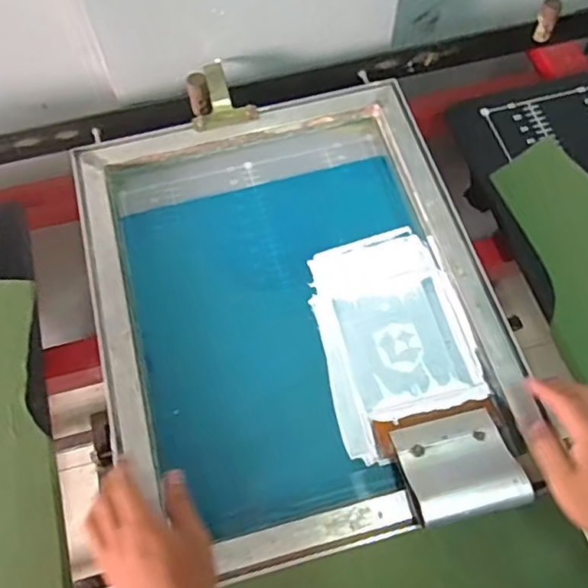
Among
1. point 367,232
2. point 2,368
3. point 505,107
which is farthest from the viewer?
point 505,107

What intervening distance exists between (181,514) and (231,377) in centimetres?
18.0

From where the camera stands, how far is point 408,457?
0.579 metres

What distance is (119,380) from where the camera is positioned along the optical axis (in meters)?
0.616

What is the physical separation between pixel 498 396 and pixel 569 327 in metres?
0.128

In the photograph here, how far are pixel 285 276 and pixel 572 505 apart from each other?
367mm

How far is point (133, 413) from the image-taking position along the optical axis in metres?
0.600

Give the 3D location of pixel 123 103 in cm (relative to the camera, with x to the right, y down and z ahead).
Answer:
(-23.3, -26.0, 82.0)

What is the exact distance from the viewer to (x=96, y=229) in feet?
2.277

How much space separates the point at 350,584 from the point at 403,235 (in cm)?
38.1

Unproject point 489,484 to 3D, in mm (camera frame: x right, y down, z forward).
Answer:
(175, 171, 549)

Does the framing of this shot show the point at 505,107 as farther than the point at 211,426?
Yes

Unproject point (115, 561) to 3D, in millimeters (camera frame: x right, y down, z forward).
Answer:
(-142, 214, 483)

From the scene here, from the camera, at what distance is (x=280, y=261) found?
71.1 centimetres

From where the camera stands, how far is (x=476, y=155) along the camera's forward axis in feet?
2.584

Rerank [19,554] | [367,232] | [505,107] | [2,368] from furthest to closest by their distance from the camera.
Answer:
1. [505,107]
2. [367,232]
3. [2,368]
4. [19,554]

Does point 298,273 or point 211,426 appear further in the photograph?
point 298,273

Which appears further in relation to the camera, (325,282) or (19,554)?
(325,282)

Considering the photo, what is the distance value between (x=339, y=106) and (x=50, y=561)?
2.019ft

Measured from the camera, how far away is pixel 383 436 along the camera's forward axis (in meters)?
0.602

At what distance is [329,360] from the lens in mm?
654

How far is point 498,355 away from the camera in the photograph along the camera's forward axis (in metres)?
0.628

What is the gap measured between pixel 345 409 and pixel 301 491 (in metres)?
0.093
